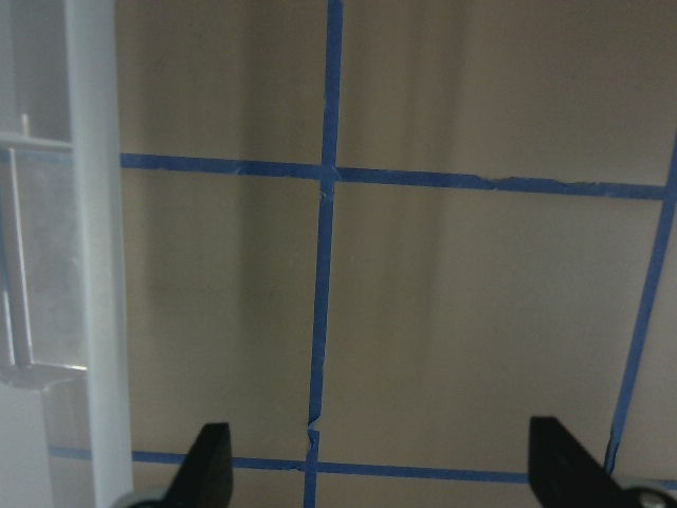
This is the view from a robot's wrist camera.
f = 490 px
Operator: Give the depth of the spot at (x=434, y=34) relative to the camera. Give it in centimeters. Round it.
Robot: 32
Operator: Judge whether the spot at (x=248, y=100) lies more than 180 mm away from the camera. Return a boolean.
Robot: True
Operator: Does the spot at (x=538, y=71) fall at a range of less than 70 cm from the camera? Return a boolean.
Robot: True
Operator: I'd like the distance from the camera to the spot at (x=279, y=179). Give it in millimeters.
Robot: 343
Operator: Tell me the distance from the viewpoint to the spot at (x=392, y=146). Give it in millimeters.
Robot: 336
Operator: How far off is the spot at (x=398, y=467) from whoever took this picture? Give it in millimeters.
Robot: 403
